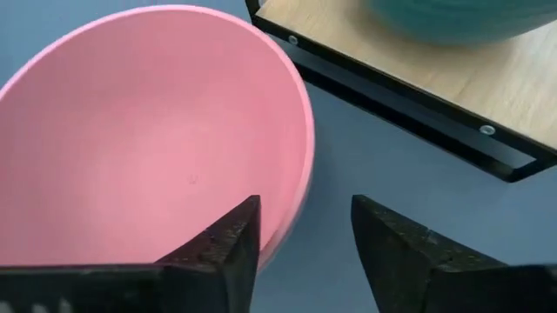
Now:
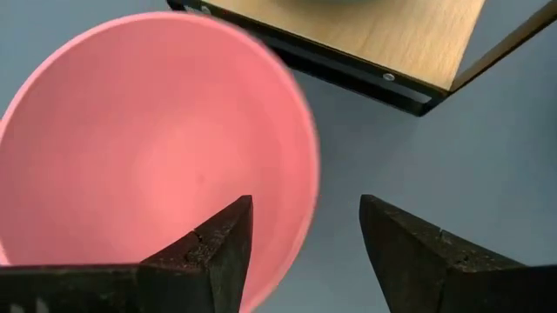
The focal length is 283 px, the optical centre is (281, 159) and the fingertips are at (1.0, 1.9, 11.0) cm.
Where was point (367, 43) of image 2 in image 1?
[466, 91]
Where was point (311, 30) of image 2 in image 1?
[404, 71]
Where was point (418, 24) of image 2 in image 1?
[525, 79]
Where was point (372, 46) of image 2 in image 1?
[471, 95]
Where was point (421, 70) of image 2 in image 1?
[529, 127]
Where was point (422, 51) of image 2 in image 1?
[530, 107]
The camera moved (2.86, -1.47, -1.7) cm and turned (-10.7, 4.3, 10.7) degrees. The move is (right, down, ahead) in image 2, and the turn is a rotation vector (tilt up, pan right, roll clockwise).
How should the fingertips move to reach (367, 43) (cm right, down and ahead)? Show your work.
Match in image 1: (466, 91)
Lens distortion: small
Without the rotation = (466, 91) rotated by (10.7, -4.3, -10.7) degrees = (429, 3)
Disparity in x = 429 - 367 = 62 px
Pixels from centre = 429 - 281 = 148 px
Depth = (focal length * move right - pixels from centre * move ahead) / disparity = (283 * 2.86 - 148 * (-1.7)) / 62 = (809.38 - (-251.6)) / 62 = 1060.98 / 62 = 17.1 cm
Right of the camera = (x - centre x) * depth / focal length = (367 - 281) * 17.1 / 283 = 5.2 cm
Down from the camera = (y - centre y) * depth / focal length = (43 - 159) * 17.1 / 283 = -7.0 cm
Offset = (right, down, depth) - fingertips = (5.2, -7.0, 17.1) - (1.0, 1.9, 11.0) = (4.2, -8.9, 6.1) cm
Between the fingers? no
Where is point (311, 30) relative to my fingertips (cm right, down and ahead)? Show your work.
Match in image 1: (404, 71)
Lens distortion: small
Without the rotation = (404, 71) rotated by (10.7, -4.3, -10.7) degrees = (365, -9)
Disparity in x = 365 - 311 = 54 px
Pixels from centre = 365 - 281 = 84 px
Depth = (focal length * move right - pixels from centre * move ahead) / disparity = (283 * 2.86 - 84 * (-1.7)) / 54 = (809.38 - (-142.8)) / 54 = 952.18 / 54 = 17.6 cm
Right of the camera = (x - centre x) * depth / focal length = (311 - 281) * 17.6 / 283 = 1.9 cm
Down from the camera = (y - centre y) * depth / focal length = (30 - 159) * 17.6 / 283 = -8.0 cm
Offset = (right, down, depth) - fingertips = (1.9, -8.0, 17.6) - (1.0, 1.9, 11.0) = (0.9, -9.9, 6.6) cm
Between the fingers? no
